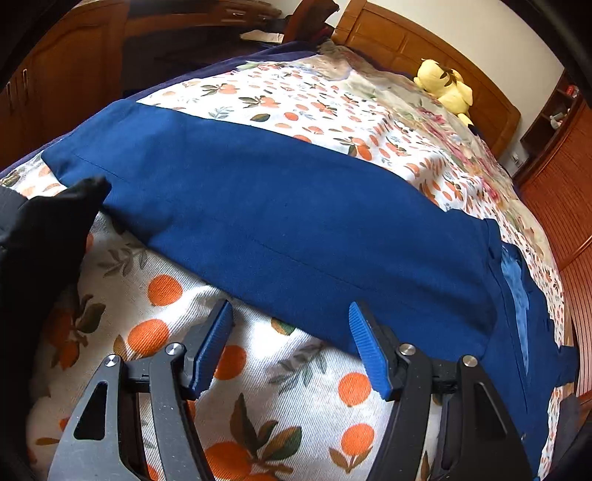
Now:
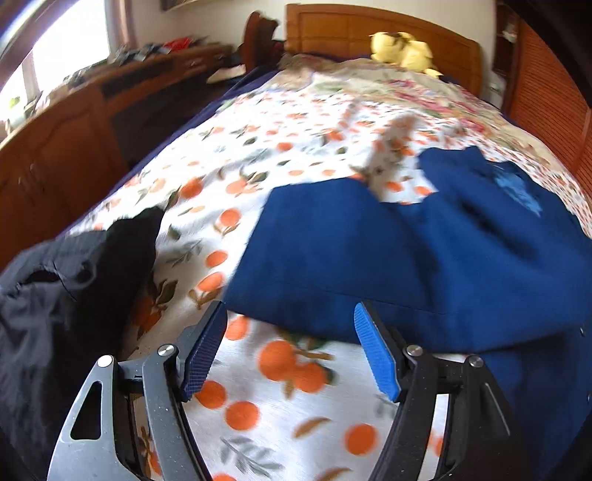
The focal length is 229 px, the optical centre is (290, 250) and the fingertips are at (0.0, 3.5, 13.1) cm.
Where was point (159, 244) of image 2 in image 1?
[96, 232]
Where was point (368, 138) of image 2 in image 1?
[401, 172]
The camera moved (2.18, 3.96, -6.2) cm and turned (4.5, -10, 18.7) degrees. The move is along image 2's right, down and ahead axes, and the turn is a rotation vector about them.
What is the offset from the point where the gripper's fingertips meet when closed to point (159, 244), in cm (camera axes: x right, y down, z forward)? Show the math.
In image 1: (96, 232)
Lens distortion: too large to triangulate
Estimated depth ≈ 18.4 cm
Right of the camera ≈ -11.9 cm
Down from the camera ≈ -0.6 cm
Offset = (right, down, depth) - fingertips = (-11.9, -0.6, 18.4) - (0.0, 3.5, 13.1) = (-11.9, -4.1, 5.3) cm
If I closed now, would that point be between the fingertips? no
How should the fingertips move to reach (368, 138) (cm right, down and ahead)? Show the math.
In image 1: (401, 172)
Lens distortion: significant, but it mostly cancels in the depth
Corrected for the turn = (401, 172) rotated by (-4.5, 10, -18.7) degrees = (419, 145)
Disparity in x = 419 - 368 = 51 px
Pixels from centre = 419 - 290 = 129 px
Depth = (focal length · move right - pixels from centre · move ahead) / disparity = (229 · 2.18 - 129 · (-6.2)) / 51 = (499.22 - (-799.8)) / 51 = 1299.02 / 51 = 25.5 cm
Right of the camera ≈ 10.0 cm
Down from the camera ≈ -14.3 cm
Offset = (right, down, depth) - fingertips = (10.0, -14.3, 25.5) - (0.0, 3.5, 13.1) = (10.0, -17.8, 12.4) cm
If I closed now, would that point be between the fingertips? no
